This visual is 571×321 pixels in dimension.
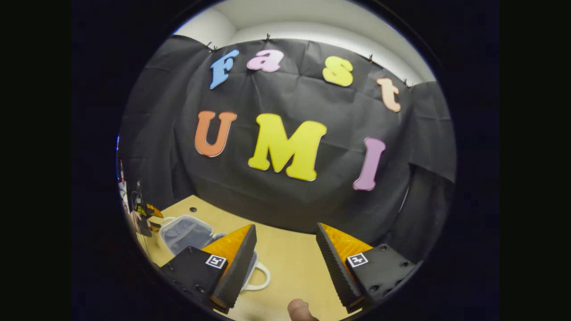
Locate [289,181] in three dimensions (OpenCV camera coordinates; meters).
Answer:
(0.015, 0.101, 0.672)

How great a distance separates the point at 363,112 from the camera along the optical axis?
0.640m

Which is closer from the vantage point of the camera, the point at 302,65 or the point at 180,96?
the point at 302,65

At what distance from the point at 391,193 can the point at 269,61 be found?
1.211 metres

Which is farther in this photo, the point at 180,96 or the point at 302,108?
the point at 180,96

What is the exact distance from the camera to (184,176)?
2.698ft

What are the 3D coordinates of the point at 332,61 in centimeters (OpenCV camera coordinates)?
(29.3, -73.7, 62.6)

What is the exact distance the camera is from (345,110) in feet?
2.113

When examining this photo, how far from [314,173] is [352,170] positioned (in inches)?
7.52

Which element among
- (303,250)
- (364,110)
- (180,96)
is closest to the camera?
(303,250)

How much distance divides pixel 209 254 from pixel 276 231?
0.742m

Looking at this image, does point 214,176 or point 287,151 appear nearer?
point 287,151

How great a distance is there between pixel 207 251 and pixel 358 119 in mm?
795

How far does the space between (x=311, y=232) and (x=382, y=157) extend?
2.068 feet

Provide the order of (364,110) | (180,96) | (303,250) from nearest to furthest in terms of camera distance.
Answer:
(303,250), (364,110), (180,96)

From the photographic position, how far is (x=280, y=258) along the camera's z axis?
48.4 centimetres

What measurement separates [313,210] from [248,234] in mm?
630

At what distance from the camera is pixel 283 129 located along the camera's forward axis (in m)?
0.657

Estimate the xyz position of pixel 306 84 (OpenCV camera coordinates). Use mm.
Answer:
(106, -482, 643)

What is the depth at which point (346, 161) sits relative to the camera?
2.094 feet

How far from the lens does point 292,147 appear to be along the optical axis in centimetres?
65.6

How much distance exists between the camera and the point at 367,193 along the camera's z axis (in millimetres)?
662

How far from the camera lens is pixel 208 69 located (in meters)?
0.731
